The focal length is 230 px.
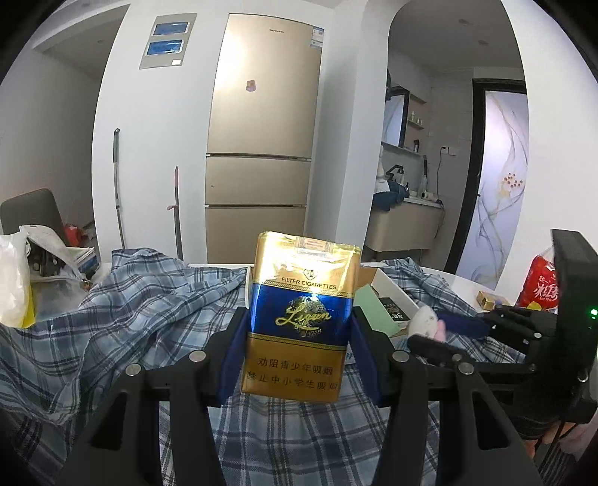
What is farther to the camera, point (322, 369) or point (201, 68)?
point (201, 68)

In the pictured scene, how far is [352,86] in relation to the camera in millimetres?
1112

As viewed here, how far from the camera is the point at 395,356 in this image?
7.1 cm

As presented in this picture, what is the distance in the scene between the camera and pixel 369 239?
1.636m

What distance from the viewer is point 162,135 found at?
1.184 metres

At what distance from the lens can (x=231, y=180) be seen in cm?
102.7

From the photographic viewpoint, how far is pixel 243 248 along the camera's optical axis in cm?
117.5

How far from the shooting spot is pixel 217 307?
318 mm

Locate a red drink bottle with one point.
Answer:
(542, 288)

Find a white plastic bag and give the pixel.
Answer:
(15, 284)

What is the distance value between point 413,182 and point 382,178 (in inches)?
33.59

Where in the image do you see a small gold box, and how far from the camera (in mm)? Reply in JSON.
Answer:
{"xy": [490, 299], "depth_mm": 372}

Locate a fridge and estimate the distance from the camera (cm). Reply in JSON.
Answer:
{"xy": [262, 141], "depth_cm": 99.9}

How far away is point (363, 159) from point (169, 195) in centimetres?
129.7

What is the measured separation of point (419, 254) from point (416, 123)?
133.3cm

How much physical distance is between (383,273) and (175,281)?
14.77 inches

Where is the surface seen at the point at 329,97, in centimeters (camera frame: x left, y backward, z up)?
(-21.6, -136.7, 110.8)

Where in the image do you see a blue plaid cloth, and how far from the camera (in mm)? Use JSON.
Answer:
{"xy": [123, 310], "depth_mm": 244}

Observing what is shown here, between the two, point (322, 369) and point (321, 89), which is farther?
point (321, 89)

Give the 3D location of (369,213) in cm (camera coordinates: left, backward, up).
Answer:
(-46.5, -146.2, 25.5)

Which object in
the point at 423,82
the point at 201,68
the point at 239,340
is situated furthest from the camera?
the point at 423,82

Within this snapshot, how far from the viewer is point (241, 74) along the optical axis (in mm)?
821
